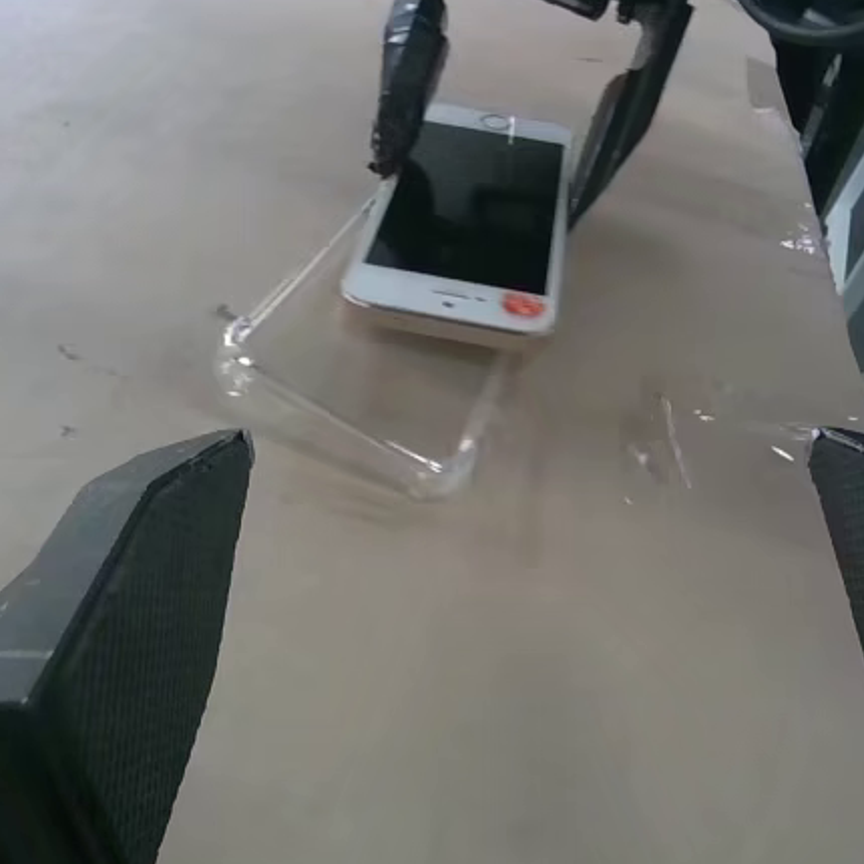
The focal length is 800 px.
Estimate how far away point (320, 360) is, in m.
0.199
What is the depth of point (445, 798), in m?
0.127
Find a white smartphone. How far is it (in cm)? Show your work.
Position in the image: (461, 246)
Edge pixels: (375, 200), (565, 234)
Size in pixels = sqrt((565 - 375)^2 + (234 - 200)^2) = 193 px
Real size: about 5.7 cm
Distance = focal length * real size / size in pixels = 800 * 5.7 / 193 = 23.6 cm
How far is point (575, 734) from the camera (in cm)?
13.9
